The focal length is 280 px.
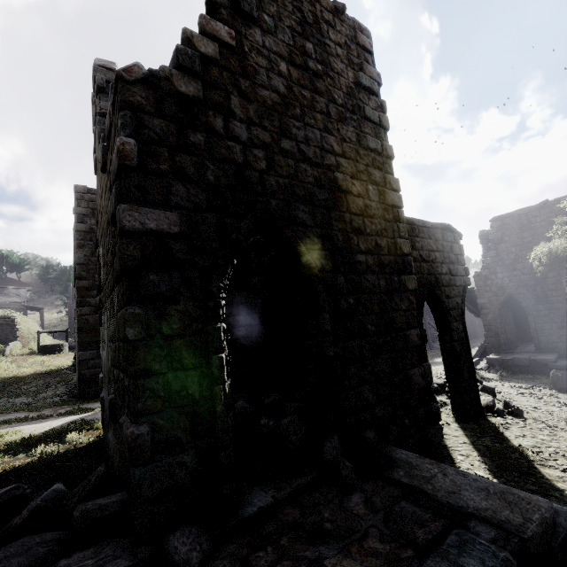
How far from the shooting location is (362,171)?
6297mm

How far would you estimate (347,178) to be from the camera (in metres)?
5.80

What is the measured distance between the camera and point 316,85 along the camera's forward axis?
5883 millimetres

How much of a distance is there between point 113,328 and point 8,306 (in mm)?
51212

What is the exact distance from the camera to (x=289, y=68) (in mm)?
5480

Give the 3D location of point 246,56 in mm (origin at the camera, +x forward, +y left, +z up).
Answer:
(4902, 636, 3930)

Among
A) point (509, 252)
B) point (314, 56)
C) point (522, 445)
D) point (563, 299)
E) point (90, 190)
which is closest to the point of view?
point (314, 56)

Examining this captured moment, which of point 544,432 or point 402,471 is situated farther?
point 544,432

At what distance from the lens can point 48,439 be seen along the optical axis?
7562mm

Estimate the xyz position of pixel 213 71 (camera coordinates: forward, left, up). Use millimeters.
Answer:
(4441, 1103, 3324)

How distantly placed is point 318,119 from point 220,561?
6921mm

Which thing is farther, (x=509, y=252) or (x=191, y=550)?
(x=509, y=252)

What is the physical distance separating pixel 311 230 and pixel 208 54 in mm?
3152

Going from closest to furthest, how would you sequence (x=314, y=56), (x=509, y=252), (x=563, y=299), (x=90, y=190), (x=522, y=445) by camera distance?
(x=314, y=56) < (x=522, y=445) < (x=90, y=190) < (x=563, y=299) < (x=509, y=252)

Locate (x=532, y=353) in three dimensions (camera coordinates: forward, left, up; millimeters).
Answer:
(18750, -16494, -4658)

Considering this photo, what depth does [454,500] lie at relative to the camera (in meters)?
3.36

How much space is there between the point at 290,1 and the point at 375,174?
391cm

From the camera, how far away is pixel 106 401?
20.2 feet

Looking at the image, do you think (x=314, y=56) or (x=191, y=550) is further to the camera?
(x=314, y=56)

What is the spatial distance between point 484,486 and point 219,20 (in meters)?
7.85

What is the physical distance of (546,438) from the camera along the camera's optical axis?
7820 mm

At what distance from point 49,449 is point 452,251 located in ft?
44.6

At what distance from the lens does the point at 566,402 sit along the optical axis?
1117 cm
